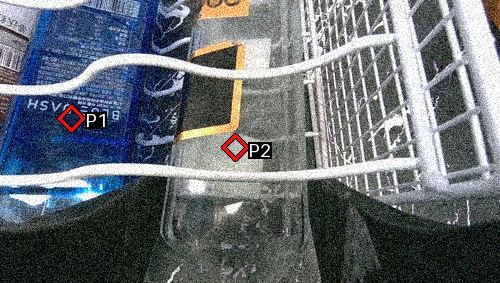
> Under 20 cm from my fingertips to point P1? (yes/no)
yes
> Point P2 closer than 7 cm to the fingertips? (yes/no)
yes
